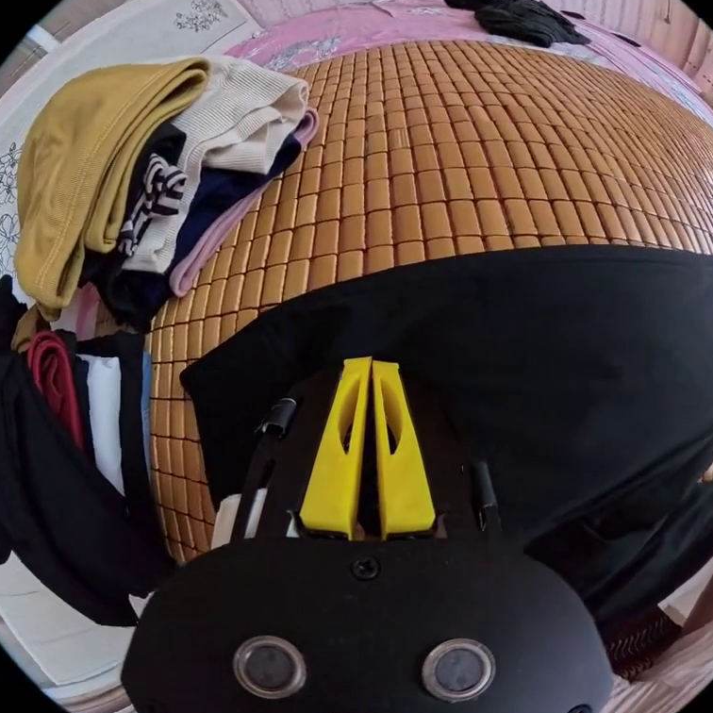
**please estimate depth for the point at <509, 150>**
about 19.0cm

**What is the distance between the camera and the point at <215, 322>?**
about 24.4cm

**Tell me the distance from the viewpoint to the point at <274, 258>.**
about 23.7cm

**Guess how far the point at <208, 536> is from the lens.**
about 20.9cm

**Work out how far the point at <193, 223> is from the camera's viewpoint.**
about 21.7cm

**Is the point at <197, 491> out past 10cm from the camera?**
yes

